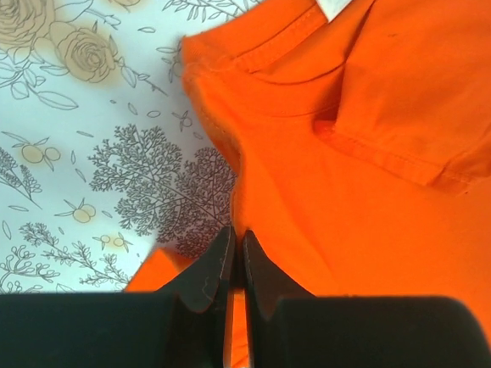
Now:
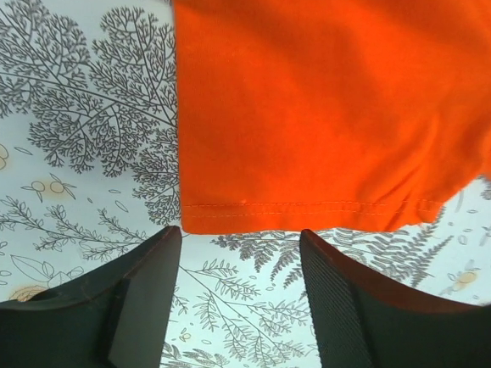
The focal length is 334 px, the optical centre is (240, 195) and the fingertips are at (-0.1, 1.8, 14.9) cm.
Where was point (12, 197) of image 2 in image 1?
[81, 243]
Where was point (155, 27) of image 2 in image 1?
[227, 162]
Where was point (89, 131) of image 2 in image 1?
[159, 211]
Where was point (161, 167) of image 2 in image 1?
[197, 242]
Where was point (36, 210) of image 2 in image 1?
[94, 255]
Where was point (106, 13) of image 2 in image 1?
[201, 148]
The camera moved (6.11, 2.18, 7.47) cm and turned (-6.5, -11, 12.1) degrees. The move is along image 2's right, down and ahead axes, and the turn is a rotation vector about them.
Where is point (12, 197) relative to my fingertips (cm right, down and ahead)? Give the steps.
Match in image 1: (81, 243)
Lens distortion: small
With the camera's turn undone = (81, 243) rotated by (6.5, 11, -12.1) degrees = (164, 226)
Parallax in x = 164 - 12 = 152 px
Pixels from centre = 164 - 240 = -76 px
Depth = (focal length * move right - pixels from centre * move ahead) / parallax = (334 * 6.11 - (-76) * 7.47) / 152 = (2040.74 - (-567.72)) / 152 = 2608.46 / 152 = 17.2 cm
Right of the camera: about -11.9 cm
Down from the camera: about 0.1 cm
Offset = (right, down, depth) - fingertips = (-11.9, 0.1, 17.2) - (-0.1, 1.8, 14.9) = (-11.8, -1.7, 2.3) cm
Between the fingers? no
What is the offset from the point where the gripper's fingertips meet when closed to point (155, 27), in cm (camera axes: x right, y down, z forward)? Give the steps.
Match in image 1: (227, 162)
Lens distortion: small
With the camera's turn undone = (227, 162) rotated by (6.5, 11, -12.1) degrees = (281, 120)
Parallax in x = 281 - 155 = 126 px
Pixels from centre = 281 - 240 = 41 px
Depth = (focal length * move right - pixels from centre * move ahead) / parallax = (334 * 6.11 - 41 * 7.47) / 126 = (2040.74 - 306.27) / 126 = 1734.47 / 126 = 13.8 cm
Right of the camera = (x - centre x) * depth / focal length = (155 - 240) * 13.8 / 334 = -3.5 cm
Down from the camera = (y - centre y) * depth / focal length = (27 - 195) * 13.8 / 334 = -6.9 cm
Offset = (right, down, depth) - fingertips = (-3.5, -6.9, 13.8) - (-0.1, 1.8, 14.9) = (-3.4, -8.7, -1.1) cm
Between the fingers? no
